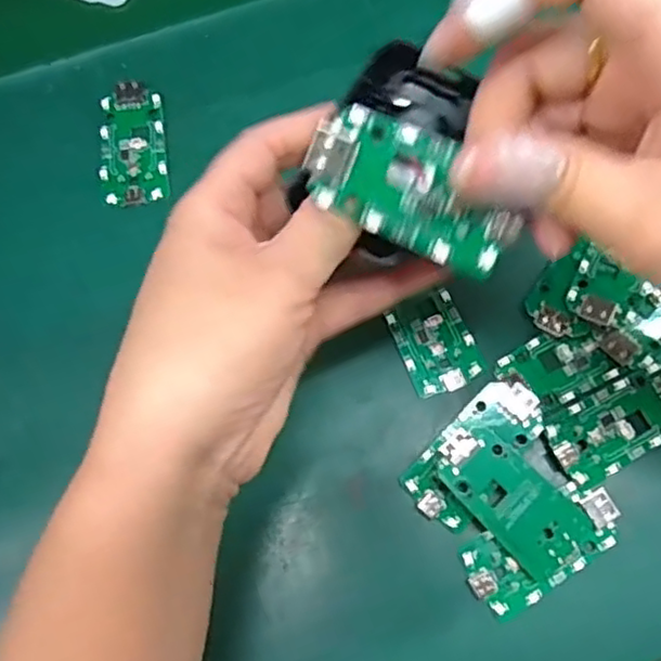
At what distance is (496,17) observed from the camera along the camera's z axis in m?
0.164

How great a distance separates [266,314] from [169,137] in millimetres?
189

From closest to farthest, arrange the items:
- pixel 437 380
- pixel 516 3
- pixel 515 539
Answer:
pixel 516 3
pixel 515 539
pixel 437 380

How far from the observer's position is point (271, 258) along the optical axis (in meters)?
0.186

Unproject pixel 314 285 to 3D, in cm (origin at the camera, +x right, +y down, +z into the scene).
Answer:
(-0.4, -1.3, 19.4)

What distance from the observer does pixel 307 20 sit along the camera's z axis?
14.10 inches

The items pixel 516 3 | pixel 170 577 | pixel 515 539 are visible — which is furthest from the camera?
pixel 515 539

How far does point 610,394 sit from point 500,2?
0.584ft

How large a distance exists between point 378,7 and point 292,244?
225 mm

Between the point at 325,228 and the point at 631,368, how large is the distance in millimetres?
163

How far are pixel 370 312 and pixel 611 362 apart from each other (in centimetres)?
11.8

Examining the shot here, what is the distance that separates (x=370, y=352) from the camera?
0.299 meters

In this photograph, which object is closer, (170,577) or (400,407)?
(170,577)

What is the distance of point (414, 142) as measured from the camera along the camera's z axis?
7.71 inches

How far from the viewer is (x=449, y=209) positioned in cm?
20.1

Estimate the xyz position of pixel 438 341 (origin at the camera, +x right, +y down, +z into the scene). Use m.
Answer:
(0.047, 0.005, 0.301)

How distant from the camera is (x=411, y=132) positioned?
196mm

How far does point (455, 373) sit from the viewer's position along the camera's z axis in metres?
0.296

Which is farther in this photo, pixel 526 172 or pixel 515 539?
pixel 515 539

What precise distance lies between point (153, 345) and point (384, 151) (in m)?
0.085

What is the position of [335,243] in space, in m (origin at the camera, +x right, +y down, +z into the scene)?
(0.001, -0.026, 0.202)

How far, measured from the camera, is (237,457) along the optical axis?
0.633 feet

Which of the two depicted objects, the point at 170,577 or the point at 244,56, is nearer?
the point at 170,577
